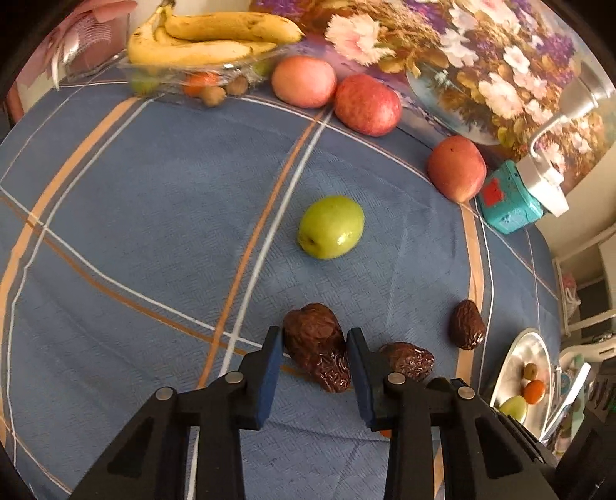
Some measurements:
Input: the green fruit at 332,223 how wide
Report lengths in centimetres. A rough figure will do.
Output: Looks like 4 cm.
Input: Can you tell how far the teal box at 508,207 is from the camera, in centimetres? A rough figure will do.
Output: Close to 23 cm.
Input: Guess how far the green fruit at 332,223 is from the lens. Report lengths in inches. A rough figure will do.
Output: Depth: 6 in.
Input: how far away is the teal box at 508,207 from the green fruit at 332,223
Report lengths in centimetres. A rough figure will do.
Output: approx 27 cm
